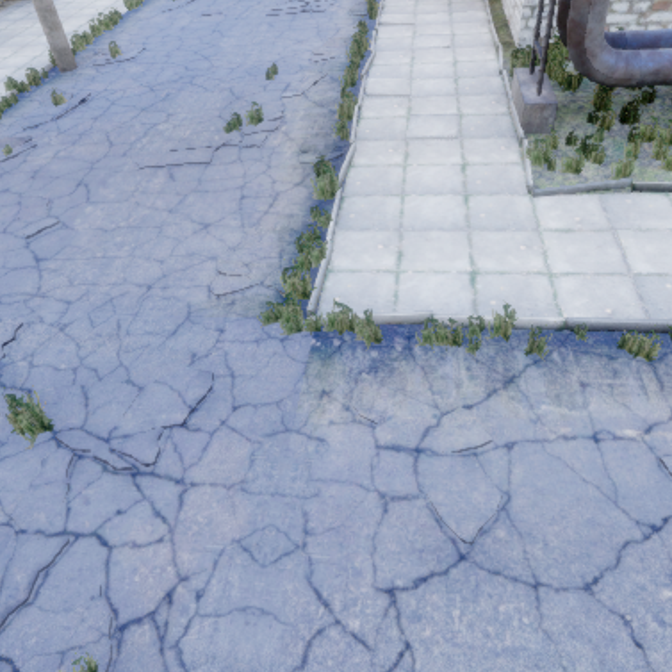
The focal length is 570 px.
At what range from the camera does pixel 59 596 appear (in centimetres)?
504

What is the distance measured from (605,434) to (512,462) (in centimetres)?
101

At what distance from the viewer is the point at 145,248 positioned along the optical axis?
8.74m

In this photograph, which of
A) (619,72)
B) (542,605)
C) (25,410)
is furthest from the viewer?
(619,72)

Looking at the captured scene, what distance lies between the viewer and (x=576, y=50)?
369 inches

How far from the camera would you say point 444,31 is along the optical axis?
1491cm

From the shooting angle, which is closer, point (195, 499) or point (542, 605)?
point (542, 605)

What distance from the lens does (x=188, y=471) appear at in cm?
585

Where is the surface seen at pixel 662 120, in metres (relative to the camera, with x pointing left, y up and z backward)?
(-5.99, 3.98, -10.34)

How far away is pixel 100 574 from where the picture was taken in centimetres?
516

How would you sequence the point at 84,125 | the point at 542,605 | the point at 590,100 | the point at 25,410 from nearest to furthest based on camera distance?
the point at 542,605, the point at 25,410, the point at 590,100, the point at 84,125

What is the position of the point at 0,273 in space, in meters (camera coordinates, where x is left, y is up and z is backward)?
(5.10, 0.97, -8.57)

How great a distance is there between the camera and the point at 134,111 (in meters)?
12.7

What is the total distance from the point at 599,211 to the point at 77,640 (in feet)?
27.3

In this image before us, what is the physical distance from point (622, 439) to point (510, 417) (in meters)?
1.07

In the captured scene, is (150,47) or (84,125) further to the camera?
(150,47)

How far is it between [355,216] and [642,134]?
535cm

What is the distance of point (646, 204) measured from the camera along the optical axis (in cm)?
851

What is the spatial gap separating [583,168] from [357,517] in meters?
7.17

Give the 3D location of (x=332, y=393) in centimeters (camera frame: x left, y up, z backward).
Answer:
(4, -62, -642)

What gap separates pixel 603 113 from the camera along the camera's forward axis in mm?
10738

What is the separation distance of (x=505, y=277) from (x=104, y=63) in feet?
43.4

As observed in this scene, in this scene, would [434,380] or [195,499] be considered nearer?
[195,499]
